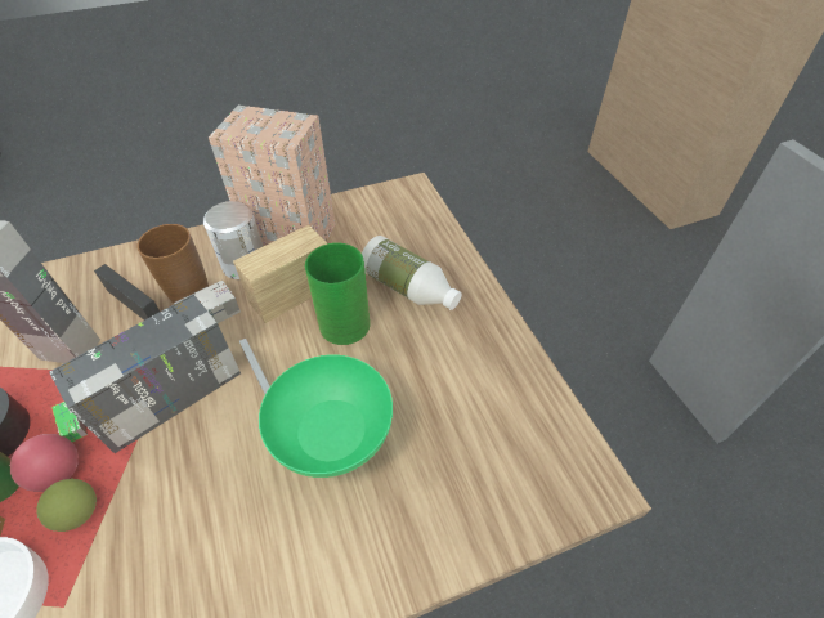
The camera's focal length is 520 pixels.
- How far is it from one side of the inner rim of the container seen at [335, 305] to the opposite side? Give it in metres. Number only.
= 0.073
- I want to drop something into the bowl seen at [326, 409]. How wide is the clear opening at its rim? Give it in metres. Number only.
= 0.160
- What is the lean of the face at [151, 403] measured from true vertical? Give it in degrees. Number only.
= 0
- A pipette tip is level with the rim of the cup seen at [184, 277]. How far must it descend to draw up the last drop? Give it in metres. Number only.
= 0.109
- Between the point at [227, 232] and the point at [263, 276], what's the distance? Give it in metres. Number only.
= 0.102
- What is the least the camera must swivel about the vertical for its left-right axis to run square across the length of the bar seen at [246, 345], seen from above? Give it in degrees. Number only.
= 31
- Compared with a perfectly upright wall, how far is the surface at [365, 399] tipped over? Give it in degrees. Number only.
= 51
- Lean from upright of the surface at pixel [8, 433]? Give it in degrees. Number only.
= 0
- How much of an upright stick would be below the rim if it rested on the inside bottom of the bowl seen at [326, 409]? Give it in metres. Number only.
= 0.052
